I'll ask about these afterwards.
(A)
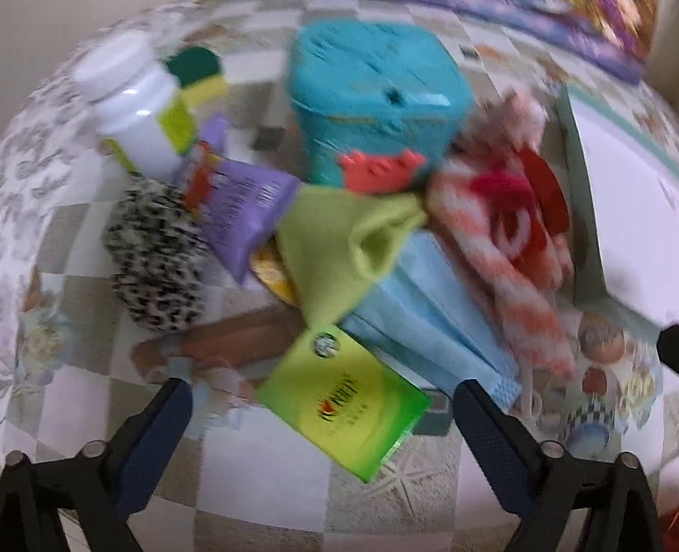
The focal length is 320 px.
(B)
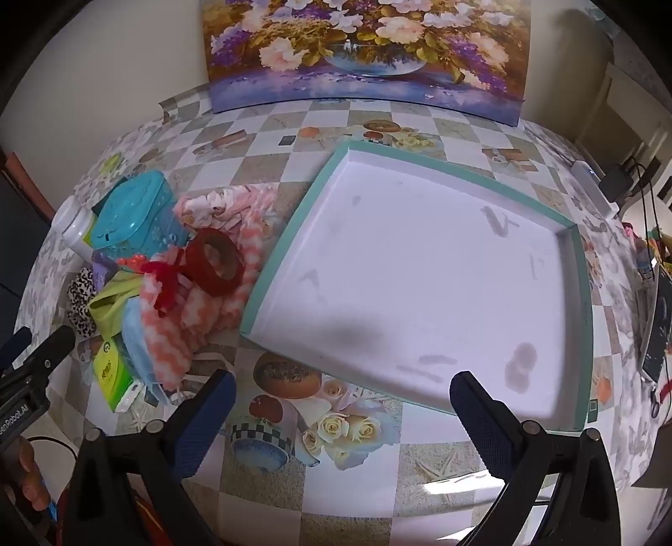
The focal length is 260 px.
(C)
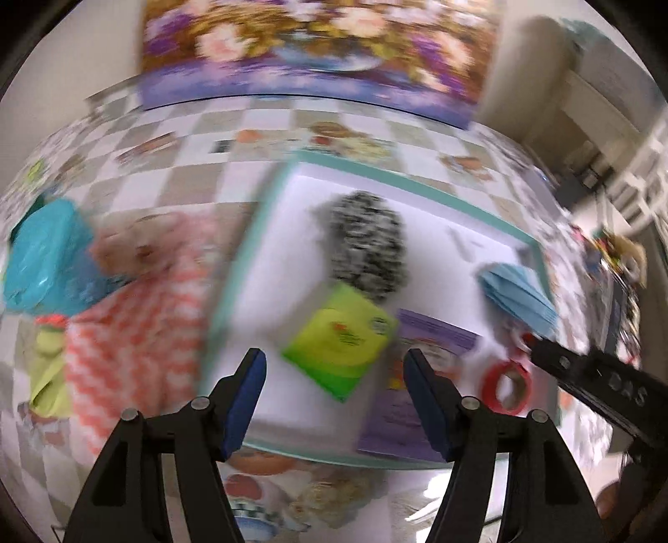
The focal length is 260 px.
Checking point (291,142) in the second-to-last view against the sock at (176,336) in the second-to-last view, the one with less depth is the sock at (176,336) in the second-to-last view.
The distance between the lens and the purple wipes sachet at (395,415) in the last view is 142 mm.
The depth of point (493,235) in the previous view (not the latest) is 224 mm.
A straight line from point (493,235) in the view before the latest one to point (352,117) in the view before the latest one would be 264 mm long.
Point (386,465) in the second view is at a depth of 153 mm.
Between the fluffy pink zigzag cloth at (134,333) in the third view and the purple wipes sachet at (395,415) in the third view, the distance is 186 mm.
